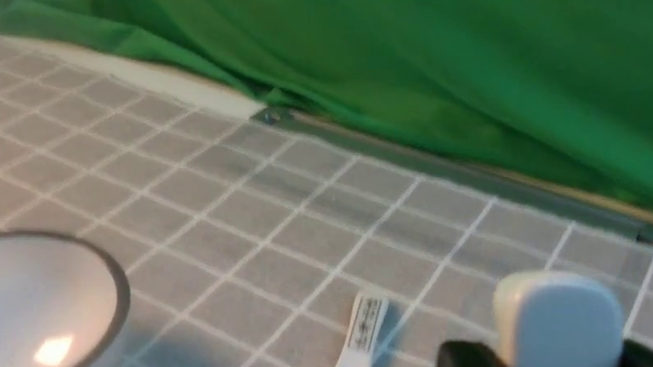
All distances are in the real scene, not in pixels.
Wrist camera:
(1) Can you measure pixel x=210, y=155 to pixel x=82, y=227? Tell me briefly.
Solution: About 11.0 centimeters, straight-line.
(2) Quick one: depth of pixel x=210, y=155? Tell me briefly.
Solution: 51.2 centimeters or so.
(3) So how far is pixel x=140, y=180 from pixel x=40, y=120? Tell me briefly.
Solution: Around 12.6 centimeters, point to point.
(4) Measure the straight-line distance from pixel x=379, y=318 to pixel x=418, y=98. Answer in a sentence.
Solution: I'd say 19.9 centimeters.
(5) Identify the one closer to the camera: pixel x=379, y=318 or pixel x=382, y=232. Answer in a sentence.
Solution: That's pixel x=379, y=318.
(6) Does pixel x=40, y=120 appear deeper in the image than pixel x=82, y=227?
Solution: yes
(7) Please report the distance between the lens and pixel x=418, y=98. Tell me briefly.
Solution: Estimated at 52.2 centimeters.
